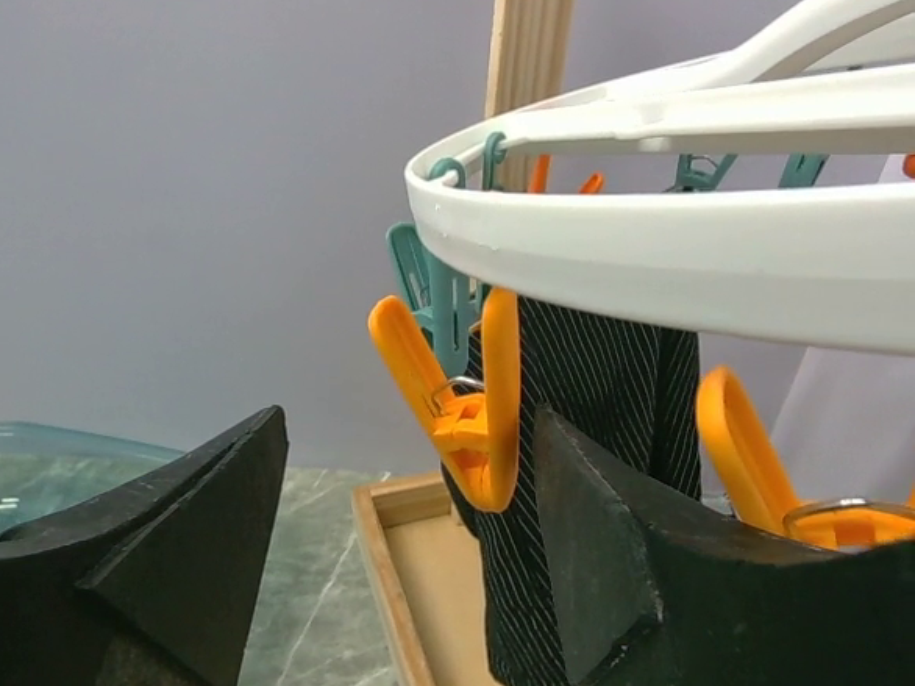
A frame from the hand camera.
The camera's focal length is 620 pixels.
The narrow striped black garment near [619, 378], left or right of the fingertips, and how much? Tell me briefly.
That's 0.110m to the right.
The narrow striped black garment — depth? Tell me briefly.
It's roughly 0.339m from the lens.
